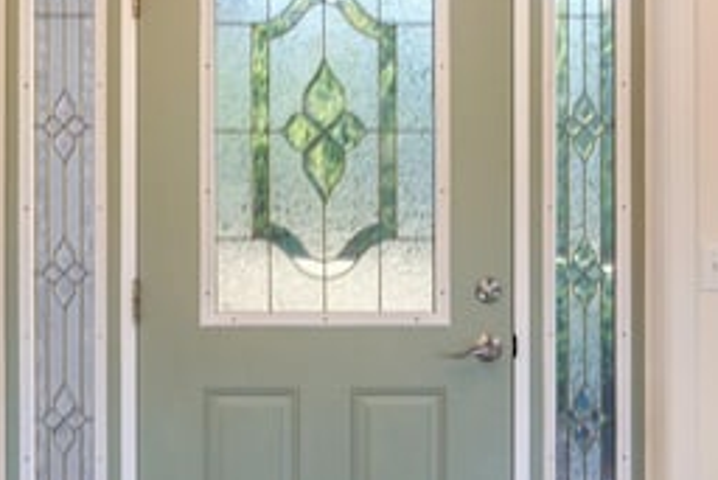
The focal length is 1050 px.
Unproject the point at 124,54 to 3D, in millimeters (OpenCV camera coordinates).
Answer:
(-553, -437, 2446)

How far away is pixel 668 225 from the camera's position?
2.42 metres

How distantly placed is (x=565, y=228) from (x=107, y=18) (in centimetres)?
119

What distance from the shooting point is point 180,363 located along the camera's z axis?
8.14ft

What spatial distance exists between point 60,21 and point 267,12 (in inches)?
19.4

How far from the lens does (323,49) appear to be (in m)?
2.47

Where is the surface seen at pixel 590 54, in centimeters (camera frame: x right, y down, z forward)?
(55, -44, 251)

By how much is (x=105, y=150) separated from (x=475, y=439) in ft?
3.64

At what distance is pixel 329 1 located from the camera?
2.47 meters

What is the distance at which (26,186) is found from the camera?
2447mm

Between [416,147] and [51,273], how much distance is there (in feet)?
3.01

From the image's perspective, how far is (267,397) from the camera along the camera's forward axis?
2.50m

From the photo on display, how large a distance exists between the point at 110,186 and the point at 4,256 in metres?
0.30

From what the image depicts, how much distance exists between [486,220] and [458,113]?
0.26 m

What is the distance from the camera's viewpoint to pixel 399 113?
2.49 m

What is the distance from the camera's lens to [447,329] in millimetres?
2502

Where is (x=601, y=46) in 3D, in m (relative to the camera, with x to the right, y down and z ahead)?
(0.57, -0.46, 2.51)

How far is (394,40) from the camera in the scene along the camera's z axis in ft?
8.14
